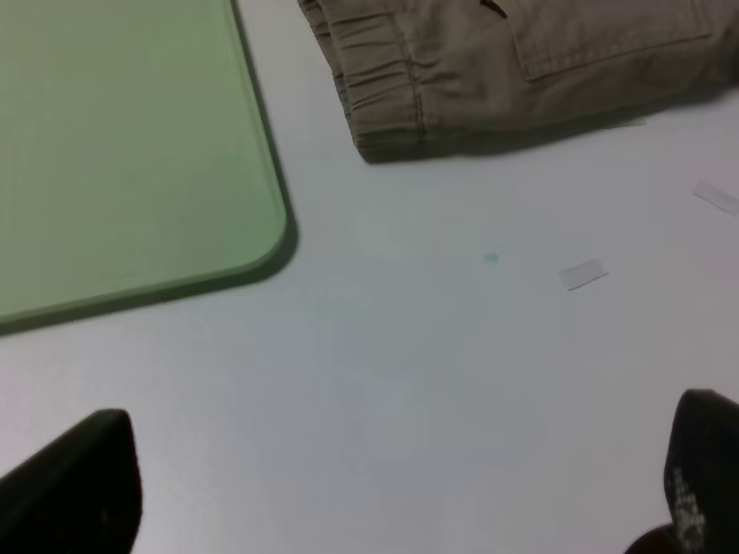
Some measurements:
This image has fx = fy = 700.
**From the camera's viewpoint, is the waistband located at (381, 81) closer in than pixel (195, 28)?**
yep

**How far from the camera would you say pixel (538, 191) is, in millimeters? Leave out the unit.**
434

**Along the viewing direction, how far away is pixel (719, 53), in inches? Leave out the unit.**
18

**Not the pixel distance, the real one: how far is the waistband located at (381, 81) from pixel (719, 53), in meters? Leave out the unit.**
0.22

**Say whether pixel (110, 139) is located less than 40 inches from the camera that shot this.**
yep

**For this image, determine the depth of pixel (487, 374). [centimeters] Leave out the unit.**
37

